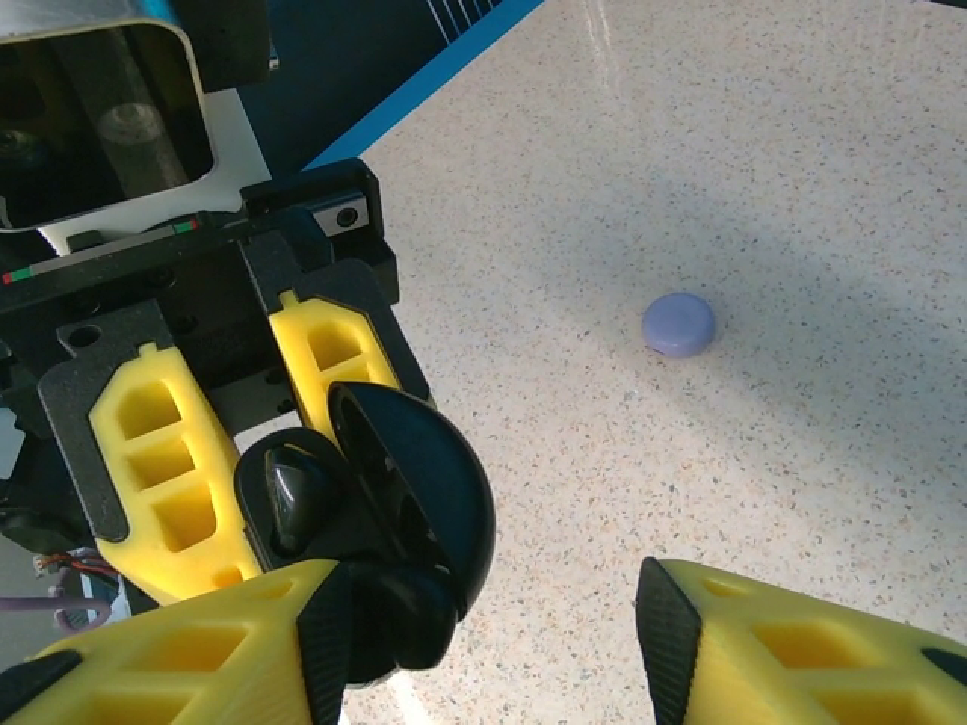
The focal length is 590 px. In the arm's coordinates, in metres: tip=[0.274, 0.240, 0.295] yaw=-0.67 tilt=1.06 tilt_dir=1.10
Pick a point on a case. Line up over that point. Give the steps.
Case: pixel (431, 484)
Where the gripper would land: (494, 588)
Error right in the picture ≈ -0.008 m
Error up in the picture ≈ 0.015 m
Picture right, in the arm's axes = (cos(yaw), sin(yaw)) = (cos(-0.67), sin(-0.67)) = (0.784, -0.621)
Picture up, in the arm's axes = (-sin(yaw), cos(yaw)) = (0.621, 0.784)
Move = error right * picture right + error up * picture up = -0.008 * (0.784, -0.621) + 0.015 * (0.621, 0.784) = (0.003, 0.017) m
Target = tip + move = (0.274, 0.240) + (0.003, 0.017) = (0.277, 0.257) m
Length of the move = sqrt(0.003^2 + 0.017^2) = 0.017 m
Lined up to begin with (within 0.02 m)? 0.017 < 0.02, so yes
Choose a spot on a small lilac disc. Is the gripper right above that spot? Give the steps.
Small lilac disc: pixel (679, 323)
Where the gripper would land: (494, 588)
Error right in the picture ≈ 0.043 m
Error up in the picture ≈ 0.221 m
Picture right, in the arm's axes = (cos(yaw), sin(yaw)) = (cos(-0.67), sin(-0.67)) = (0.784, -0.621)
Picture up, in the arm's axes = (-sin(yaw), cos(yaw)) = (0.621, 0.784)
Move = error right * picture right + error up * picture up = 0.043 * (0.784, -0.621) + 0.221 * (0.621, 0.784) = (0.171, 0.147) m
Target = tip + move = (0.274, 0.240) + (0.171, 0.147) = (0.445, 0.387) m
Length of the move = sqrt(0.171^2 + 0.147^2) = 0.225 m
Lined up (within 0.02 m)? 0.225 >= 0.02, so no
